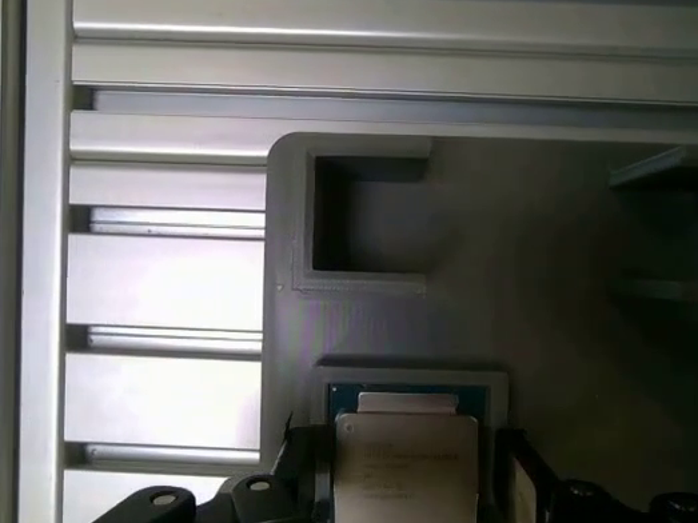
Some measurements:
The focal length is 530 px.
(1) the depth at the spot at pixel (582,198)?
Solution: Approximately 163 mm.
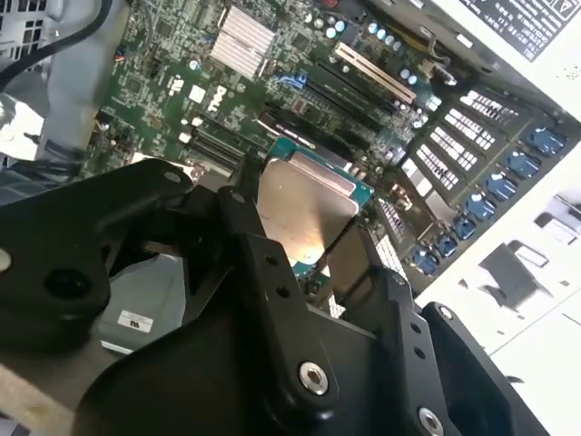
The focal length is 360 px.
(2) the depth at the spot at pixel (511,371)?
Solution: Approximately 623 mm.
